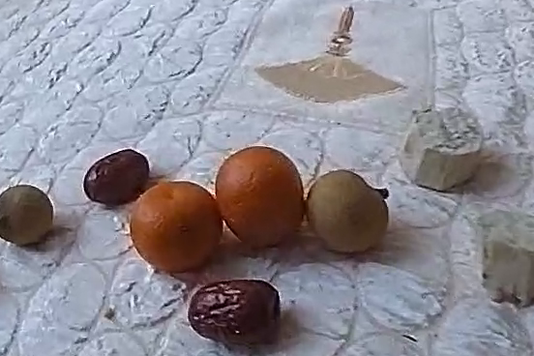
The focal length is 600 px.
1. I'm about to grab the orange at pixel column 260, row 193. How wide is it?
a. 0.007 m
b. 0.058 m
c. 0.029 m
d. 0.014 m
c. 0.029 m
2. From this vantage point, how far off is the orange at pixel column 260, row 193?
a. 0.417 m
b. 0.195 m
b. 0.195 m
